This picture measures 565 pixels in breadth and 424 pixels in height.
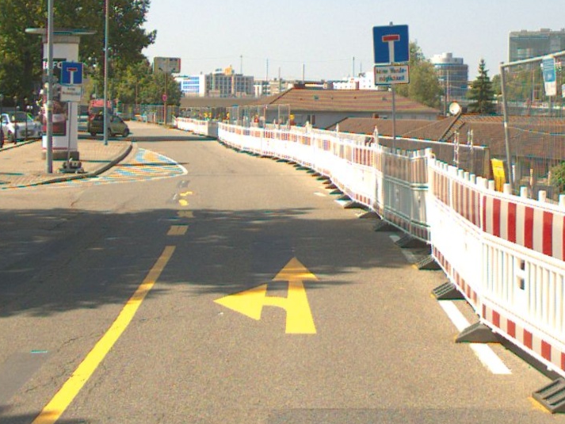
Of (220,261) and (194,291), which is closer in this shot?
(194,291)

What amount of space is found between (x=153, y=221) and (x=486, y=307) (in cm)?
1074

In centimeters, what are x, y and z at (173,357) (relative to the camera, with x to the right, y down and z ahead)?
(-73, 93, 873)

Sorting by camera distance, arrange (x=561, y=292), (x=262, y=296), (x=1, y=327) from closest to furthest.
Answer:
(x=561, y=292) → (x=1, y=327) → (x=262, y=296)

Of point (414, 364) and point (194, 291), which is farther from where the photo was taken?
point (194, 291)

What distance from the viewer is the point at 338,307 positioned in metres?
10.9

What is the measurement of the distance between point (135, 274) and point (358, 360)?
5.09m

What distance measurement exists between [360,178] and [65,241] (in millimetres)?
6445

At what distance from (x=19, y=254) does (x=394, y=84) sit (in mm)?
7828

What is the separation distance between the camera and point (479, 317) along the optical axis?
33.7ft

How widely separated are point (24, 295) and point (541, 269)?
575cm

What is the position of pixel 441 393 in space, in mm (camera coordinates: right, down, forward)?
(920, 995, 7446)

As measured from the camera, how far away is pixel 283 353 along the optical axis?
8.76 metres

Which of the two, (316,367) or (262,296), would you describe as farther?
(262,296)

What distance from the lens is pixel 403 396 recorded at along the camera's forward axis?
7.33 meters

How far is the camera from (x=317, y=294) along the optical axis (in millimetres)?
11656

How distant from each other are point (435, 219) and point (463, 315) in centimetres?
334

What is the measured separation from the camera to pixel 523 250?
329 inches

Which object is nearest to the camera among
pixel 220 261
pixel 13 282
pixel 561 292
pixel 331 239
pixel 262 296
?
pixel 561 292

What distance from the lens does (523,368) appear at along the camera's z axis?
8079 millimetres

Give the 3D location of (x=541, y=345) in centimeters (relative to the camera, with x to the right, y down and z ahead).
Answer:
(158, 77, 785)

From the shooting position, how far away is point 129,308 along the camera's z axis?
1095 centimetres

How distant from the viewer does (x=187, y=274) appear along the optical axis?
13062 millimetres
